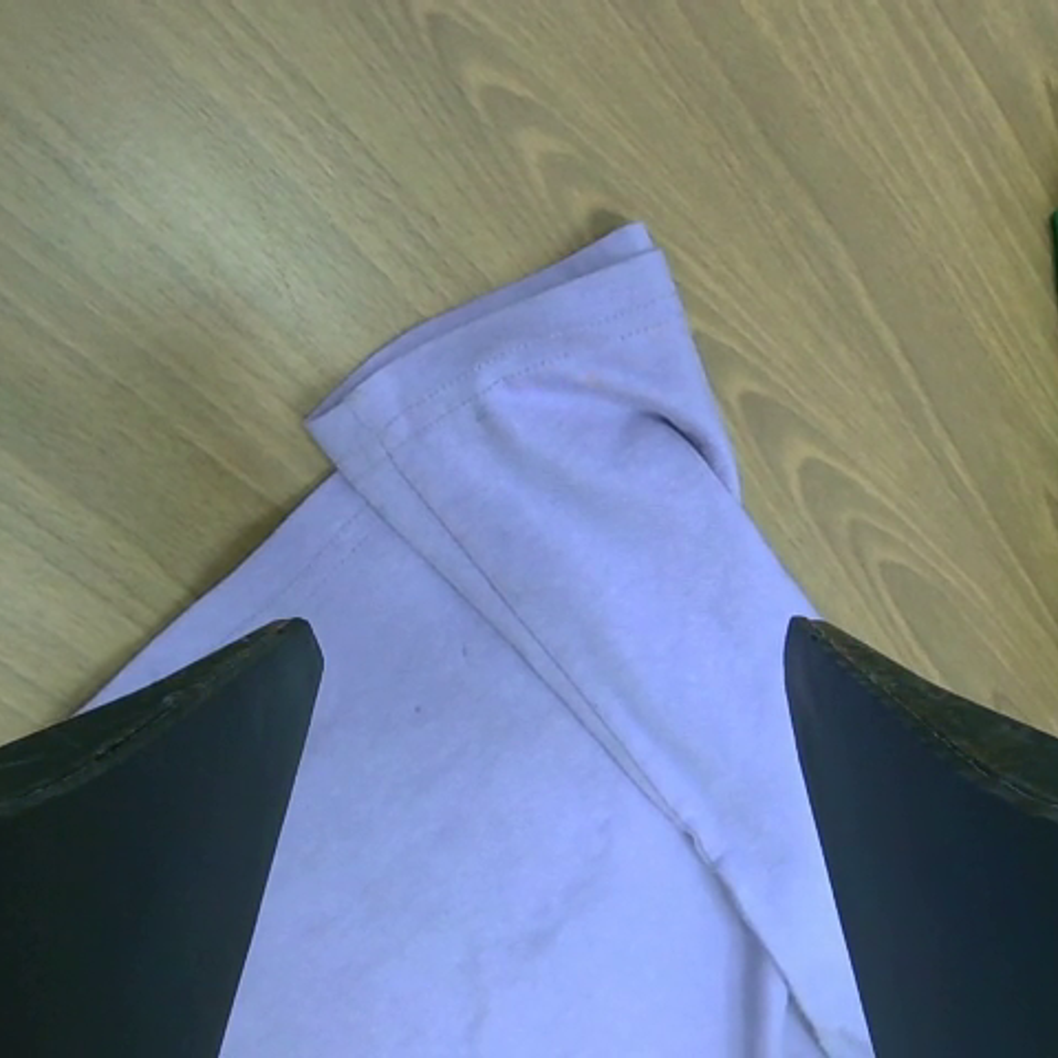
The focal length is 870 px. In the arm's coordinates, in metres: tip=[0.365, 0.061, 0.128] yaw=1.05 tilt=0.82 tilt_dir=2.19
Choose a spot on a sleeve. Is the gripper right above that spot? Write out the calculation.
Sleeve: at (556, 466)
Going straight down, the gripper lands at: (405, 539)
Error right in the image: about 0.047 m
Error up in the image: about 0.020 m
Image right, in the arm's axes = (cos(yaw), sin(yaw)) = (cos(1.05), sin(1.05)) = (0.498, 0.867)
Image up, in the arm's axes = (-sin(yaw), cos(yaw)) = (-0.867, 0.498)
Move = error right * image right + error up * image up = 0.047 * (0.498, 0.867) + 0.020 * (-0.867, 0.498) = (0.006, 0.051) m
Target = tip + move = (0.365, 0.061) + (0.006, 0.051) = (0.371, 0.112) m
Length of the move = sqrt(0.006^2 + 0.051^2) = 0.051 m
Lined up (within 0.02 m)? 0.051 >= 0.02, so no
